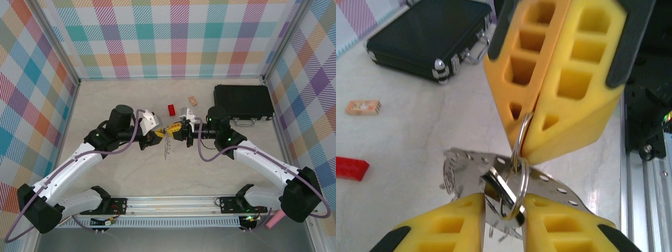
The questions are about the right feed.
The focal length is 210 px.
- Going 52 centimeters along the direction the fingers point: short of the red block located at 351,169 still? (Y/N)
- N.
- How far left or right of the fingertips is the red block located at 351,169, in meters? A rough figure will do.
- Left by 0.25 meters.
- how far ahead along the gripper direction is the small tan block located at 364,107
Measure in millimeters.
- 329 millimeters.
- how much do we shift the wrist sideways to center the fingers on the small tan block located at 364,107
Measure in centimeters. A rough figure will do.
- Left by 28 centimeters.
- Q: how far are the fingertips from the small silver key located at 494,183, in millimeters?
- 18 millimeters.
